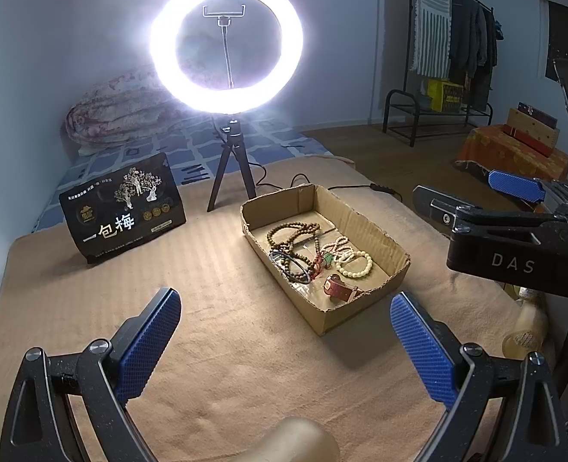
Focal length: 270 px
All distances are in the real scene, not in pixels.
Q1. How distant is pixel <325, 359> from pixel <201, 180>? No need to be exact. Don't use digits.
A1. Fifty-five centimetres

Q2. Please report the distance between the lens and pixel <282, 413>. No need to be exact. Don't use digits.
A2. Twenty-six centimetres

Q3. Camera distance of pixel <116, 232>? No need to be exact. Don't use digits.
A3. Forty-three centimetres

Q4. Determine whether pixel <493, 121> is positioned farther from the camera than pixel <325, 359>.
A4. Yes

